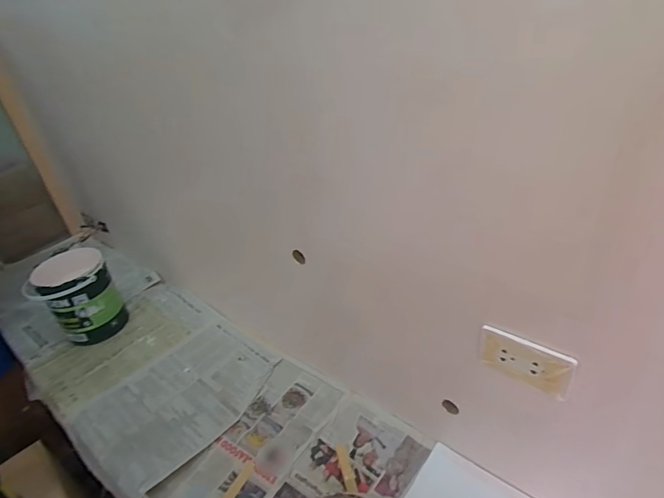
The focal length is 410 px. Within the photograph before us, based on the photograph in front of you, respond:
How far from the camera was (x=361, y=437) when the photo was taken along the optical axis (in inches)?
32.27

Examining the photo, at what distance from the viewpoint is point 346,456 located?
2.585 feet

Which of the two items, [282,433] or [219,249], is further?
[219,249]

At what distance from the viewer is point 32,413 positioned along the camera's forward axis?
122.9cm

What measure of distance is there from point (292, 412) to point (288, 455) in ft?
0.313

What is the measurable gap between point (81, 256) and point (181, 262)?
394mm

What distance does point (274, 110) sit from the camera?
6.168 ft

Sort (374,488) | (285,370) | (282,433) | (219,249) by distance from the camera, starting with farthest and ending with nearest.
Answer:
(219,249) → (285,370) → (282,433) → (374,488)

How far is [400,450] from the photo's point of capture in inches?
30.89

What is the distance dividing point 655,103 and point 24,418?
1634 mm

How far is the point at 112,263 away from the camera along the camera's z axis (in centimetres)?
126.5

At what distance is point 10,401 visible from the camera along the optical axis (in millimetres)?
1159

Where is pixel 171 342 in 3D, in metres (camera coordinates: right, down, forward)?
(-0.410, 0.239, 1.049)

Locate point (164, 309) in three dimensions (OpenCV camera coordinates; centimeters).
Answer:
(-46.9, 16.8, 115.2)

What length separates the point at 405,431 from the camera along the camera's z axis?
0.820 meters

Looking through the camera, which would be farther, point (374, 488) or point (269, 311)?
point (269, 311)

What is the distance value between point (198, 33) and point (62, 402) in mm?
1235

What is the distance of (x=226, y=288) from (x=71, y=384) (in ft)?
1.415

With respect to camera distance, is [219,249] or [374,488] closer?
[374,488]

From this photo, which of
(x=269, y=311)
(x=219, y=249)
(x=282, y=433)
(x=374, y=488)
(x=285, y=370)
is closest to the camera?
(x=374, y=488)

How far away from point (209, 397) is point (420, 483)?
47.2 centimetres

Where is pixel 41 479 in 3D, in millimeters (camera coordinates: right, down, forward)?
(-736, 584, 1044)

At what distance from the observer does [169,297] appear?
3.858ft
